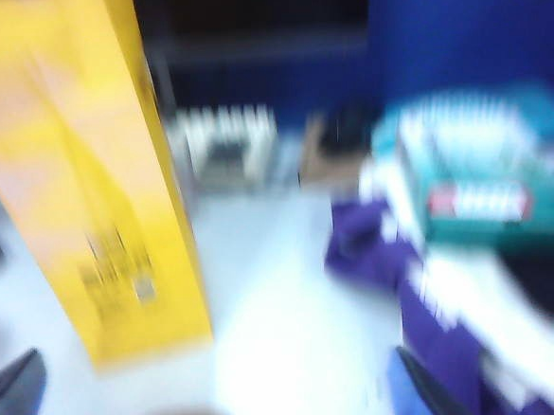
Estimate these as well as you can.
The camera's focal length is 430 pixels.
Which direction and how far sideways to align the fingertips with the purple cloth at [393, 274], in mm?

Right: 108mm

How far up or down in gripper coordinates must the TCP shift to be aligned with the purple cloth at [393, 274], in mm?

Down: 144mm

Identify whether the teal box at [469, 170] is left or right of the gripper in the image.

Right

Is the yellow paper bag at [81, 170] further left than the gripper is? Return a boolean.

True

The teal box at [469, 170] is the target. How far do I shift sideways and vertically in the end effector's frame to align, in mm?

Right: 170mm / down: 84mm

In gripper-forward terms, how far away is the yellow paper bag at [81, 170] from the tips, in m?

Around 0.158m

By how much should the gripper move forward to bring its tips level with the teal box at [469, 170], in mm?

Around 236mm

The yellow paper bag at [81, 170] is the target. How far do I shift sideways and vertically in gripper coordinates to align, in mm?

Left: 97mm / down: 43mm

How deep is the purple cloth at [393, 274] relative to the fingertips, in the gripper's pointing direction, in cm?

Around 18.2cm

